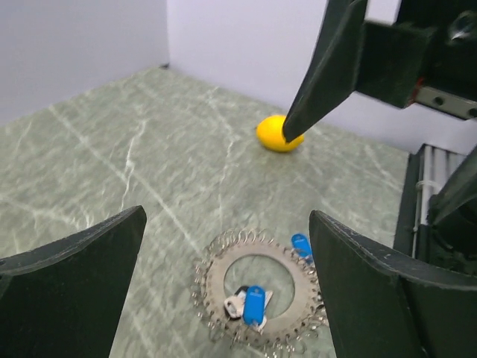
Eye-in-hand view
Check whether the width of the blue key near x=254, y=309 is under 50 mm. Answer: yes
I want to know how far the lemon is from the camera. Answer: 543 mm
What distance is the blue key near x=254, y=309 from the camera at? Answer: 318 mm
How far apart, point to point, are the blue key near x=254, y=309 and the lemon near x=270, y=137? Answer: 319 mm
